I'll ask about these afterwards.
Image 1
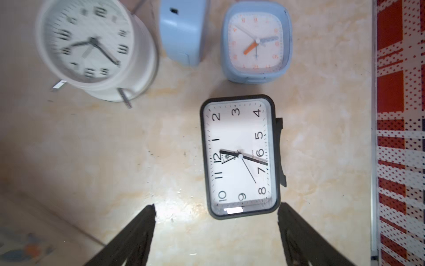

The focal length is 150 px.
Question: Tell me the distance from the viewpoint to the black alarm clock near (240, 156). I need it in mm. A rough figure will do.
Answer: 196 mm

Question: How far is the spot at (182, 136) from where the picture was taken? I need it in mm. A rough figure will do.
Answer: 223 mm

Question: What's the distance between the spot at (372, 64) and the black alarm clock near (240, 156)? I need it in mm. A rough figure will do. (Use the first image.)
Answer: 279 mm

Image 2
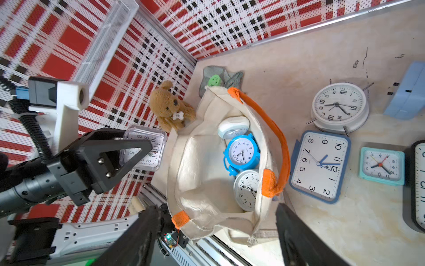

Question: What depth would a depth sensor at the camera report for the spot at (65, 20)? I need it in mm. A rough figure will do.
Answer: 519 mm

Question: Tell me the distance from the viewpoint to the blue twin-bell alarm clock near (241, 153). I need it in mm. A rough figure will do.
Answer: 478 mm

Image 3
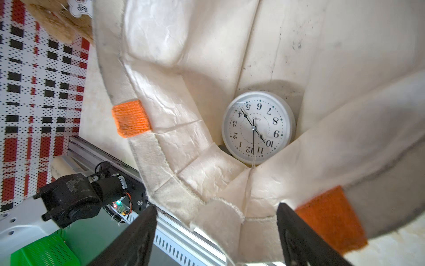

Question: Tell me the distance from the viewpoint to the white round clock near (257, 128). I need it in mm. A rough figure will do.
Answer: 222 mm

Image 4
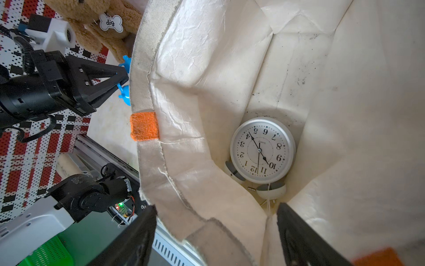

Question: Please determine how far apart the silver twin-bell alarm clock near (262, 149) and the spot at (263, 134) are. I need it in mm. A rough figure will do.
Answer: 24 mm

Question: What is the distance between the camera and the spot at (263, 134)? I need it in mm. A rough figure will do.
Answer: 255 mm

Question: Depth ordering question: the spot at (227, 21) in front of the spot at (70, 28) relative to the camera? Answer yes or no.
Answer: yes

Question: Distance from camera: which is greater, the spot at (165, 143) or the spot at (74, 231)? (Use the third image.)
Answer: the spot at (74, 231)

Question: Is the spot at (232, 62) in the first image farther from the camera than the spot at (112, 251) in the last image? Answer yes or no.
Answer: yes

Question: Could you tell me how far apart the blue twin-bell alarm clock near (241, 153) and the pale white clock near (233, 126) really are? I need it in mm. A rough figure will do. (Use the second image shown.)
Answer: 83 mm

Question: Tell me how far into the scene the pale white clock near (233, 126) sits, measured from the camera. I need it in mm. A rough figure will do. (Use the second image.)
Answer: 466 mm

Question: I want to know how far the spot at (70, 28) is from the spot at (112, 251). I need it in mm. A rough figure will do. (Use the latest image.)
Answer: 354 mm

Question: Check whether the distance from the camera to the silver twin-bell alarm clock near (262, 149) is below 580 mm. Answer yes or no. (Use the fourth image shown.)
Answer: yes

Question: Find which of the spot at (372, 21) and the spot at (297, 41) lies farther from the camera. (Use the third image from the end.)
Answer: the spot at (297, 41)

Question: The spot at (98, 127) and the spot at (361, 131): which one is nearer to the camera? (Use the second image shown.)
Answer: the spot at (361, 131)

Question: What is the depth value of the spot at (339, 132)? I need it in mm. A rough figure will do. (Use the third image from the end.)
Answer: 365 mm

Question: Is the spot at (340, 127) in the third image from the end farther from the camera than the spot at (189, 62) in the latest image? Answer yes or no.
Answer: yes

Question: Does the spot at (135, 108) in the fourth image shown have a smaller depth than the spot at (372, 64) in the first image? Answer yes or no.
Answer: yes

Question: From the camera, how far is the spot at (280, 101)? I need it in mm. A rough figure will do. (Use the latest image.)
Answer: 288 mm

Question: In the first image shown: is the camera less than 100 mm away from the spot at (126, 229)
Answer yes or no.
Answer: yes

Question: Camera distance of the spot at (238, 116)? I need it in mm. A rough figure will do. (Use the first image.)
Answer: 196 mm

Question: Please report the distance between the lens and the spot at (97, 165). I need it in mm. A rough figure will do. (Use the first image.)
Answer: 213 mm

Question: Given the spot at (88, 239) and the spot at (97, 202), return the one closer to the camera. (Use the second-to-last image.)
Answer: the spot at (97, 202)

